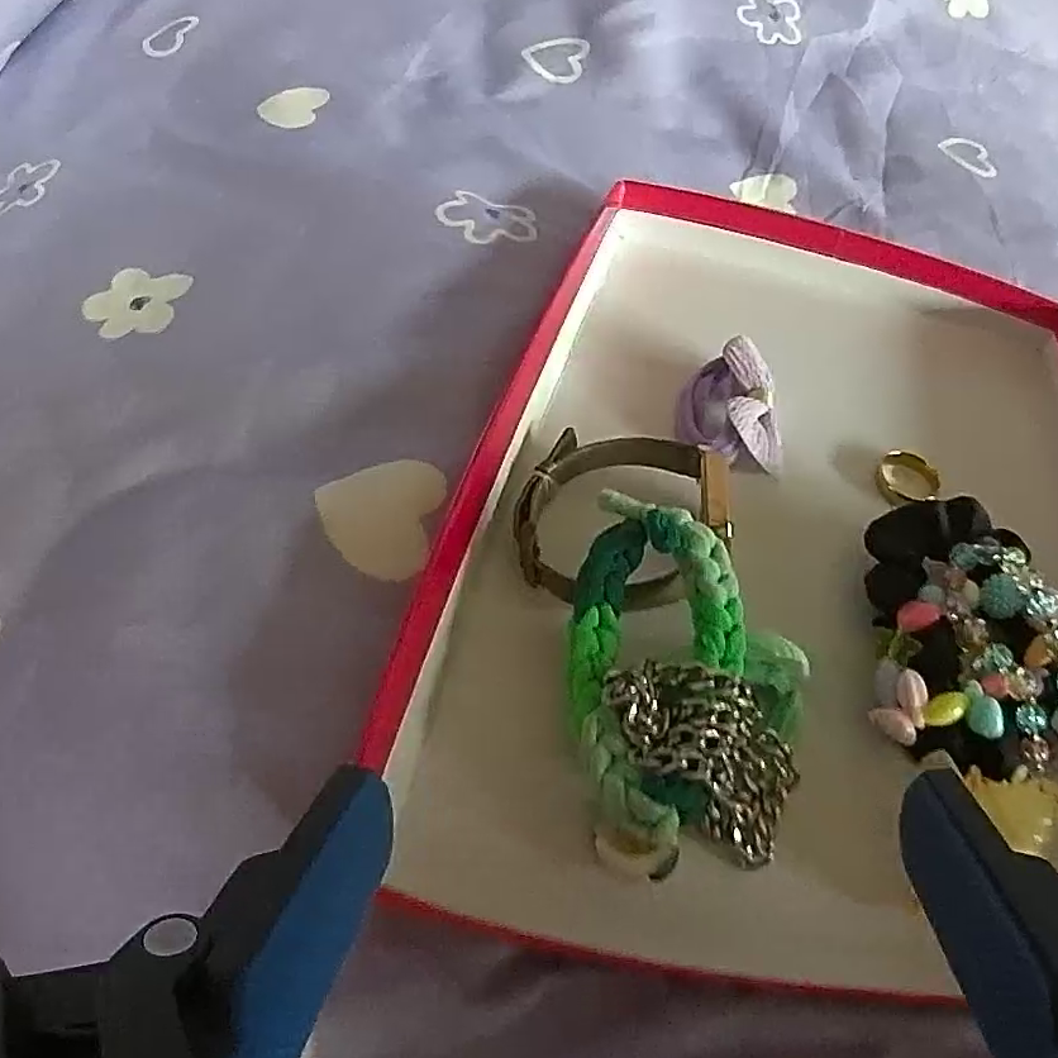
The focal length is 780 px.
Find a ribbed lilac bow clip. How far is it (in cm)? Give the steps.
Pixel: (728, 399)
Edges: (678, 404), (772, 404)
Span in pixels = 772 − 678 = 94 px
Real span ≈ 3.1 cm
Distance = focal length × real span ÷ span in pixels = 780 × 3.1 ÷ 94 = 25.7 cm
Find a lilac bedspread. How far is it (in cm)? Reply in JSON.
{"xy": [24, 638], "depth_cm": 15.9}
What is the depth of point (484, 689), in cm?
18.8
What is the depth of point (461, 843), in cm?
16.2
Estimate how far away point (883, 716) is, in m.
0.19
